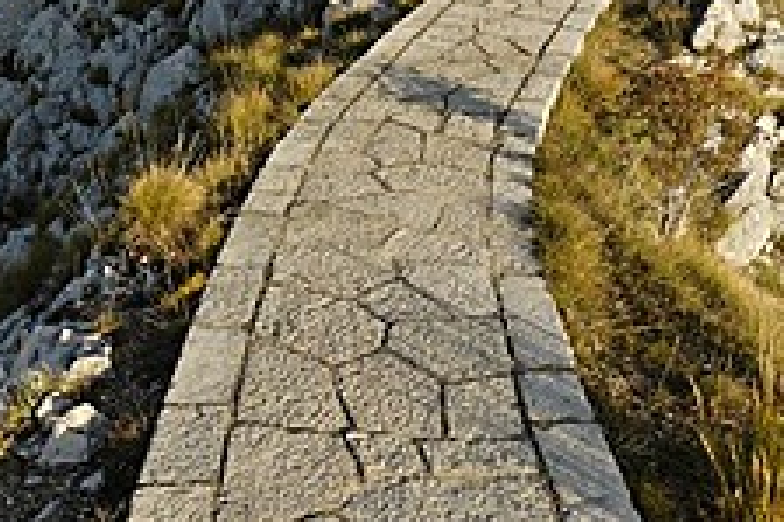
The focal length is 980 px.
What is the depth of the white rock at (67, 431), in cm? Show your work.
Edge pixels: (84, 402), (60, 468)
Physical size ≈ 26.7 cm
Size in pixels = √((84 - 60)² + (468 - 402)²) = 70 px
Distance = focal length × physical size / size in pixels = 980 × 26.7 / 70 = 373.8 cm
